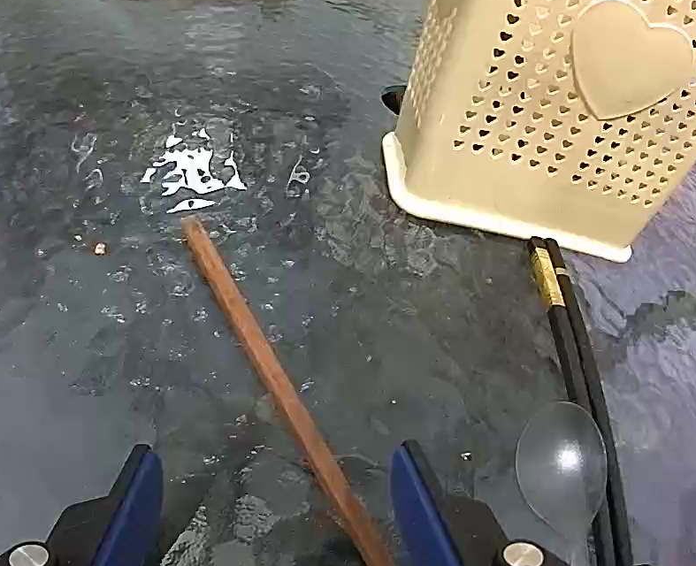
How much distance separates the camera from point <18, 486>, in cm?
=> 11.9 cm
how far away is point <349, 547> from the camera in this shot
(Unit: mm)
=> 135 mm
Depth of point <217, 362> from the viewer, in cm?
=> 16.3 cm
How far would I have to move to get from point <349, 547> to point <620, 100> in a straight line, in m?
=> 0.186 m
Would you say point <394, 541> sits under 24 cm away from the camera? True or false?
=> true
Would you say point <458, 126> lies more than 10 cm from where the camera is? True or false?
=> true
